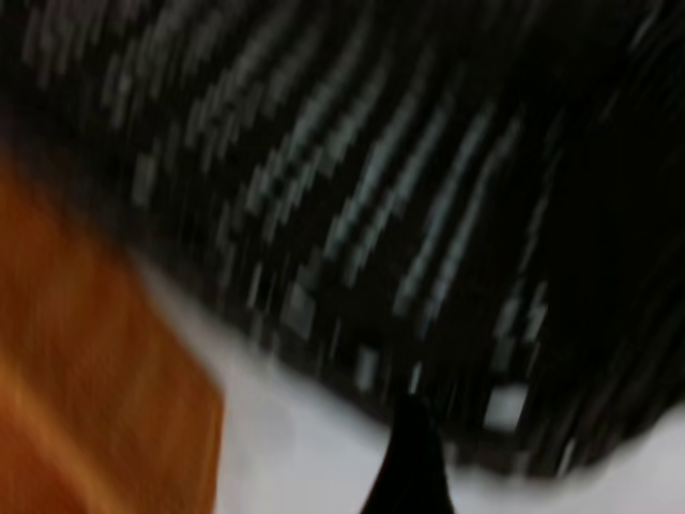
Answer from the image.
Input: Guess how far the point at x=676, y=494 is from the lens.
a: 10 inches
b: 16 inches
Output: a
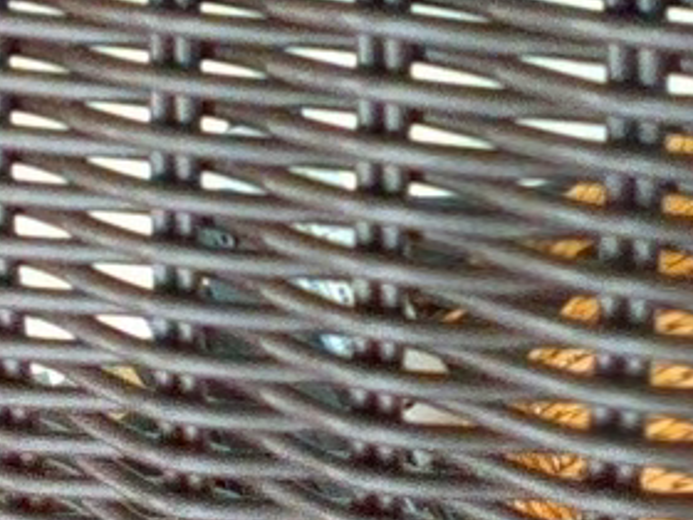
Input: Guess how far the point at x=382, y=234 is from the lens.
a: 10 inches
b: 7 inches
Output: b
